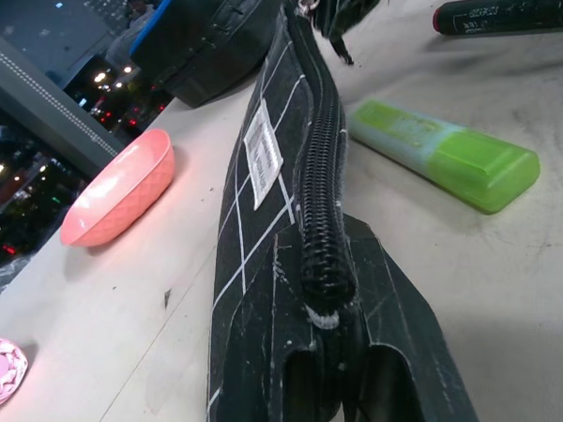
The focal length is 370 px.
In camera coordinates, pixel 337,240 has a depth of 68 millimeters.
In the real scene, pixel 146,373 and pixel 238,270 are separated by 98 millimeters, point to point.
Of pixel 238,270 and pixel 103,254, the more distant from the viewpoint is pixel 103,254.
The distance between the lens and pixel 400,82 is 233 millimeters.
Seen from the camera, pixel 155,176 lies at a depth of 345 millimeters.
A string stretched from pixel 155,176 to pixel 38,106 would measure 511 millimeters.
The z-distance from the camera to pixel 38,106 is 699 millimeters.
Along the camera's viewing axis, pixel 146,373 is 198 millimeters out.
